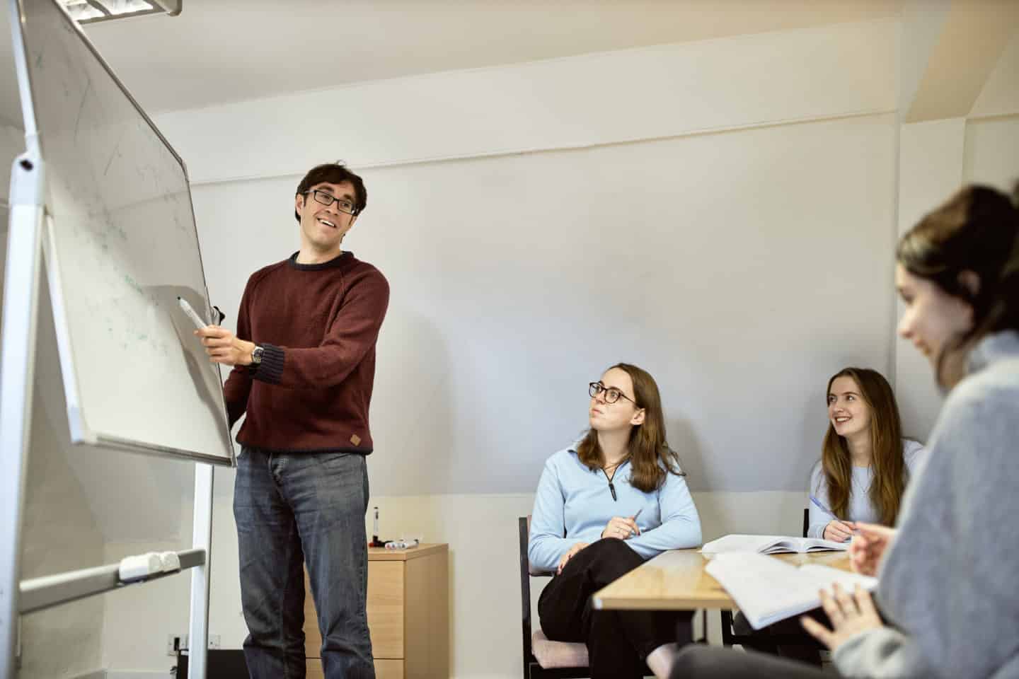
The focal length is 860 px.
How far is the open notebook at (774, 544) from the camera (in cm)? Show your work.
Edge pixels: (701, 548), (847, 544)
Real size: about 35.0 cm
Apparent size = sqrt((847 - 701)^2 + (548 - 544)^2) = 146 px
Depth = focal length * real size / apparent size = 860 * 35.0 / 146 = 206.2 cm
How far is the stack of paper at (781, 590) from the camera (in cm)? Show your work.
Edge pixels: (711, 558), (874, 590)
Real size: about 25.5 cm
Apparent size = sqrt((874 - 711)^2 + (590 - 558)^2) = 166 px
Depth = focal length * real size / apparent size = 860 * 25.5 / 166 = 132.1 cm
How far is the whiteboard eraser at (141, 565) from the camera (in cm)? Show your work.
Edge pixels: (118, 576), (161, 565)
Real size: about 8.9 cm
Apparent size = sqrt((161 - 118)^2 + (576 - 565)^2) = 44 px
Depth = focal length * real size / apparent size = 860 * 8.9 / 44 = 174.0 cm
